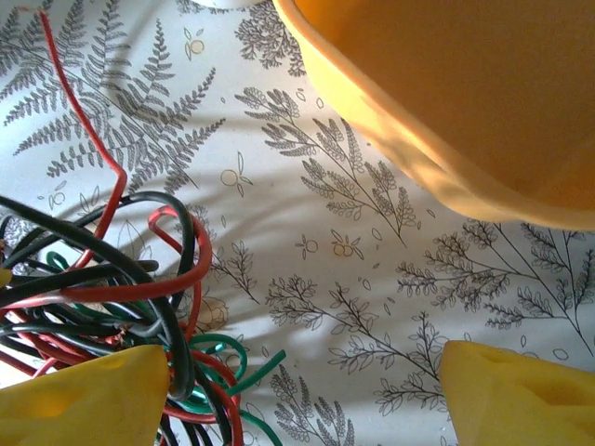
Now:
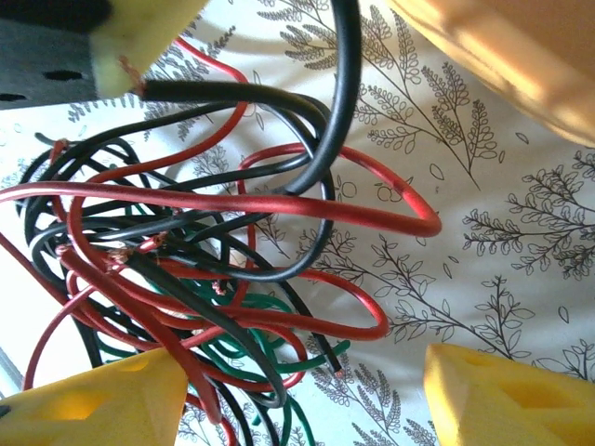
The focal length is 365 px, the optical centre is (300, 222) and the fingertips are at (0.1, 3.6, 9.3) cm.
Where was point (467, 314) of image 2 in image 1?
[403, 344]
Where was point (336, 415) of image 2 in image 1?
out of view
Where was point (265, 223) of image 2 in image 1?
[239, 273]
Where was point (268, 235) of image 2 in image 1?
[241, 283]
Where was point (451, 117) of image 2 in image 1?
[385, 197]
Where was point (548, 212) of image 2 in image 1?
[451, 264]
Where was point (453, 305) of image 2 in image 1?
[392, 337]
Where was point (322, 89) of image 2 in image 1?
[292, 171]
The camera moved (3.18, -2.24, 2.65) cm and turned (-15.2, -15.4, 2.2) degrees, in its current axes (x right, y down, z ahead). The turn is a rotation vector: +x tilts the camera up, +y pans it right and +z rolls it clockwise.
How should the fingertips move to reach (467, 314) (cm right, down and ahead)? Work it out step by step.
Match in image 1: (403, 344)
Lens distortion: small
Without the rotation = (403, 344) rotated by (15.2, 15.4, -2.2) degrees = (515, 244)
Disparity in y = 244 - 314 = -70 px
Pixels from centre = 244 - 222 = 22 px
Depth = (focal length * move down - pixels from centre * move ahead) / disparity = (365 * (-2.24) - 22 * 2.65) / (-70) = (-817.6 - 58.3) / (-70) = -875.9 / (-70) = 12.5 cm
Right of the camera = (x - centre x) * depth / focal length = (467 - 300) * 12.5 / 365 = 5.7 cm
Down from the camera = (y - centre y) * depth / focal length = (314 - 222) * 12.5 / 365 = 3.2 cm
From the fingertips = (right, down, depth) - fingertips = (5.7, 3.2, 12.5) - (0.1, 3.6, 9.3) = (5.6, -0.4, 3.2) cm
If I closed now, would that point be between the fingertips? no
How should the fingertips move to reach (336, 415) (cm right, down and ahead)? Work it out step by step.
Match in image 1: out of view, so can't triangulate
Depth by eye ~ 14.6 cm
Right of the camera = (x - centre x) * depth / focal length = (336 - 300) * 14.6 / 365 = 1.4 cm
Down from the camera = (y - centre y) * depth / focal length = (415 - 222) * 14.6 / 365 = 7.7 cm
From the fingertips = (right, down, depth) - fingertips = (1.4, 7.7, 14.6) - (0.1, 3.6, 9.3) = (1.3, 4.1, 5.3) cm
If I closed now, would that point be between the fingertips? no
